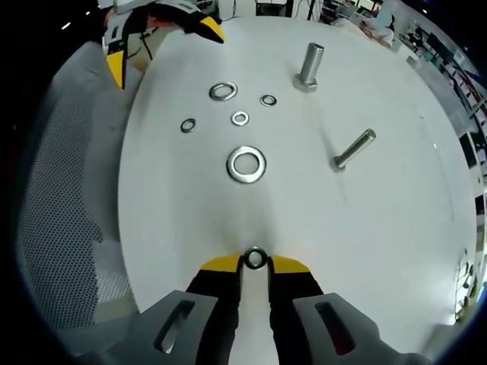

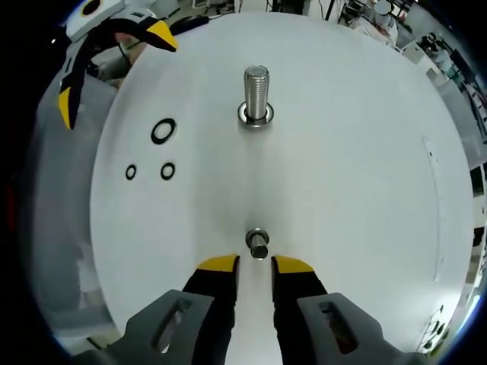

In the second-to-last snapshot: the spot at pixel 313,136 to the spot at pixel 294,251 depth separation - 30 millimeters.
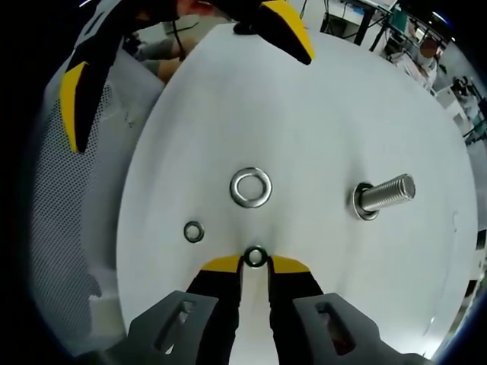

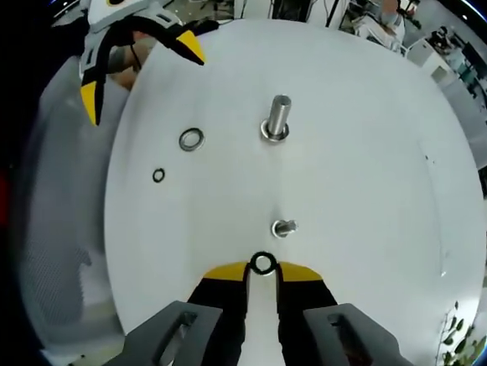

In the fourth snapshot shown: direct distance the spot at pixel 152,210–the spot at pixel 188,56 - 186 millimeters.
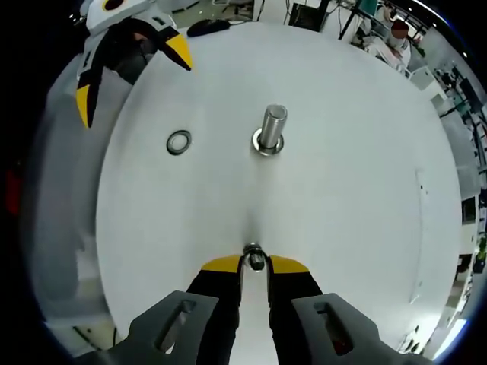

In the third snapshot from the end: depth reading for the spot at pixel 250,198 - 134 millimeters.
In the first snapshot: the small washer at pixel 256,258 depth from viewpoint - 121 millimeters.
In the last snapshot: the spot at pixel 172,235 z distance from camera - 157 millimeters.
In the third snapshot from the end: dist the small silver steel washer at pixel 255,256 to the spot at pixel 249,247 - 9 millimeters.
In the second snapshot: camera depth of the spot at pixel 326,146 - 151 millimeters.
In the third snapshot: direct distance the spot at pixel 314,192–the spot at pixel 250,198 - 56 millimeters.
